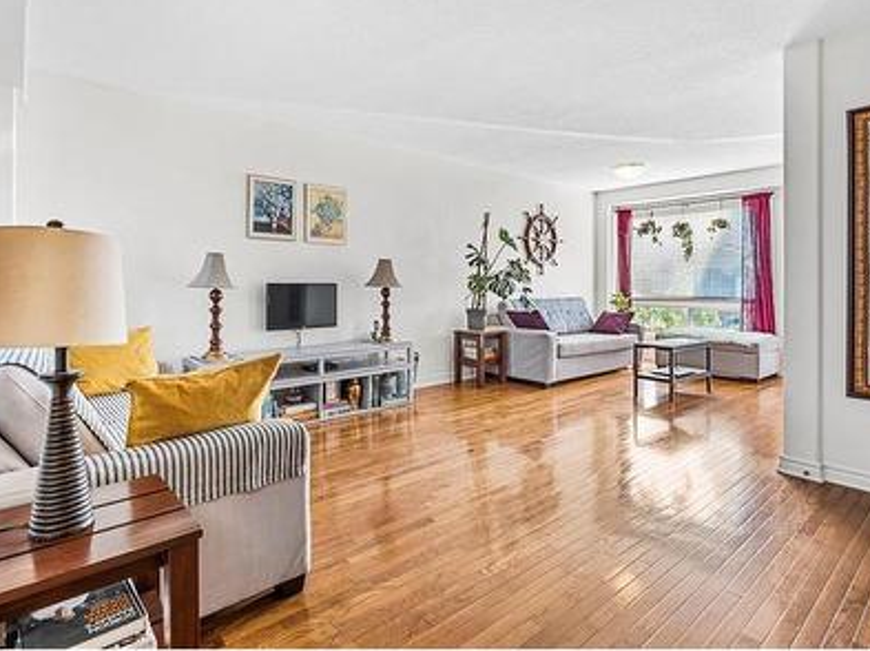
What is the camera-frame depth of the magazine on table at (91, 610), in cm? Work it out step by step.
Edges: (7, 637), (154, 634)
True size parallel to the image plane ≈ 32.2 cm
Size in the image = √((154 − 7)² + (637 − 634)²) = 147 px
Focal length ≈ 540 px
Distance = focal length × true size ÷ size in the image = 540 × 32.2 ÷ 147 = 118.3 cm
